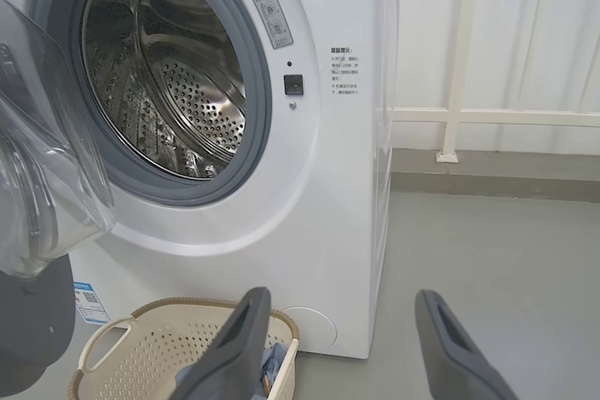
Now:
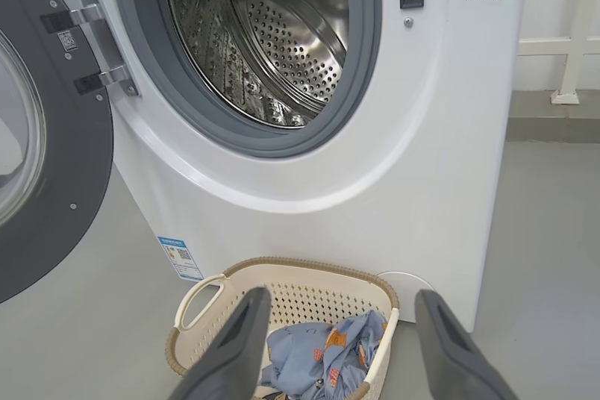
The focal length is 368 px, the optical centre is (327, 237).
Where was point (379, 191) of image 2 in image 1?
[278, 236]
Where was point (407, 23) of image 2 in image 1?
[292, 105]
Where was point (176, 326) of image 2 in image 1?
[80, 368]
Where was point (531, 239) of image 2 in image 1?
[419, 275]
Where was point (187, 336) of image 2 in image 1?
[91, 378]
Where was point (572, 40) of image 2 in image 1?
[449, 111]
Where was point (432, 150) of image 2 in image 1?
[319, 203]
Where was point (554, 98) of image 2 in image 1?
[438, 157]
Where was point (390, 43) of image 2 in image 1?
[279, 119]
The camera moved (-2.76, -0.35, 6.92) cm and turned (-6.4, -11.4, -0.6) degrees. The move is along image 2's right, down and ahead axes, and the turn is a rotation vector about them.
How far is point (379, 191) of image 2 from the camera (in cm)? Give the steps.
Same point in image 1: (278, 236)
Lens distortion: small
Without the rotation = (278, 236) rotated by (6.4, 11.4, 0.6) degrees = (352, 195)
Disparity in x = 352 - 379 = -27 px
Pixels from centre = 352 - 327 = 25 px
Depth = (focal length * move right - pixels from centre * move ahead) / disparity = (368 * (-2.76) - 25 * 6.92) / (-27) = (-1015.68 - 173) / (-27) = -1188.68 / (-27) = 44.0 cm
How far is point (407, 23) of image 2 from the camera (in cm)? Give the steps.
Same point in image 1: (292, 105)
Lens distortion: small
Without the rotation = (292, 105) rotated by (6.4, 11.4, 0.6) degrees = (367, 56)
Disparity in x = 367 - 407 = -40 px
Pixels from centre = 367 - 327 = 40 px
Depth = (focal length * move right - pixels from centre * move ahead) / disparity = (368 * (-2.76) - 40 * 6.92) / (-40) = (-1015.68 - 276.8) / (-40) = -1292.48 / (-40) = 32.3 cm
